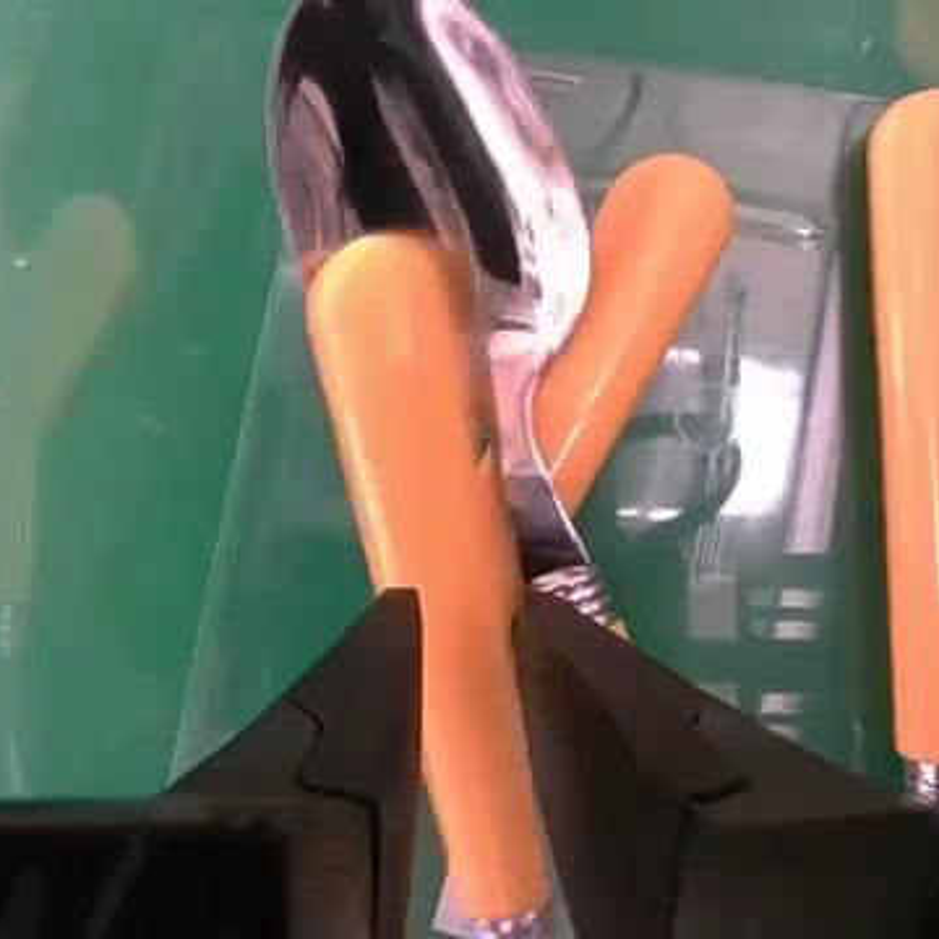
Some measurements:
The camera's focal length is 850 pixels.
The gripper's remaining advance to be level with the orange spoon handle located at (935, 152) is 1 inch.
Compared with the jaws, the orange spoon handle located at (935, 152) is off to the right.
